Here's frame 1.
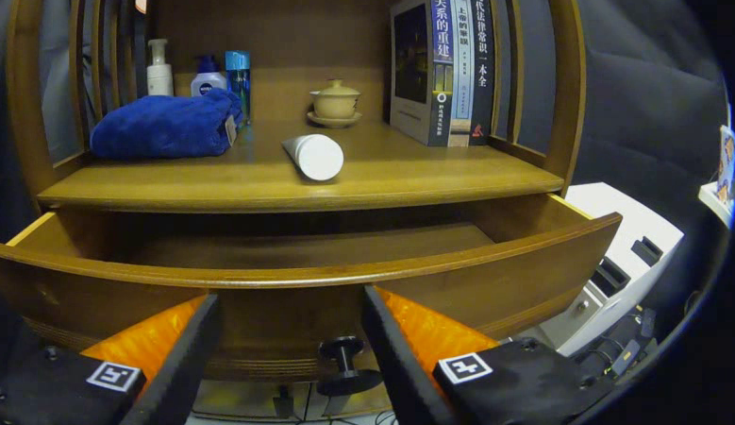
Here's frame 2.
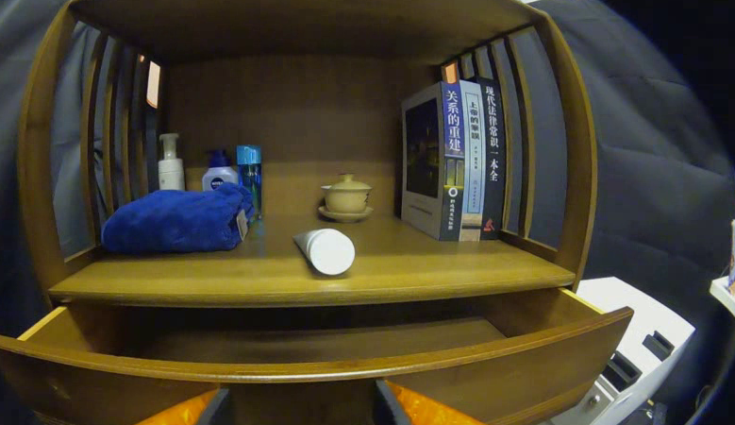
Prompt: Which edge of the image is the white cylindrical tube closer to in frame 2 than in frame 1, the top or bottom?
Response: Bottom

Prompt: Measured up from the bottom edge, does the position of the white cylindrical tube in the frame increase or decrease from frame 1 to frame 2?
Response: Decrease

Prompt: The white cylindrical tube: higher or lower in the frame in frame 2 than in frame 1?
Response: Lower

